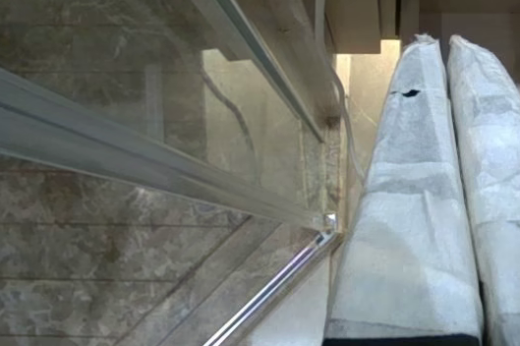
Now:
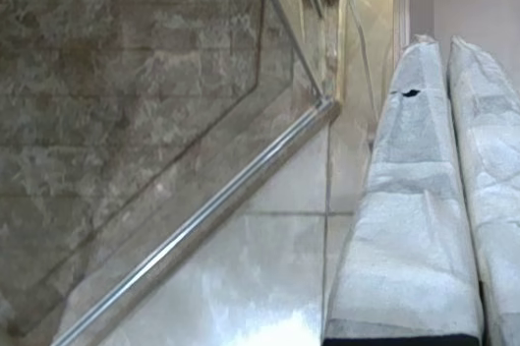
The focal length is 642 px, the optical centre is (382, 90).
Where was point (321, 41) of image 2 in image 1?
[322, 167]
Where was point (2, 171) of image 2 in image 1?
out of view
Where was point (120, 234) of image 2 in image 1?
out of view
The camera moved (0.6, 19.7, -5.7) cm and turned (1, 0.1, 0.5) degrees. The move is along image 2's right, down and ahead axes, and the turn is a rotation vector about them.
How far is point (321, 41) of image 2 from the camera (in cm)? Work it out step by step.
Match in image 1: (322, 167)
Lens distortion: small
Corrected for the turn = (322, 167) rotated by (-1, -0.1, -0.5) degrees = (321, 179)
Parallax in y = 179 - 41 = 138 px
Pixels from centre = 179 - 90 = 89 px
Depth = (focal length · move down - pixels from centre · move ahead) / parallax = (642 · 19.7 - 89 · (-5.7)) / 138 = (12647.4 - (-507.3)) / 138 = 13154.7 / 138 = 95.3 cm
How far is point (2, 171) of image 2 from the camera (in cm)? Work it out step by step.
Match in image 1: out of view, so can't triangulate
Depth ≈ 90.8 cm
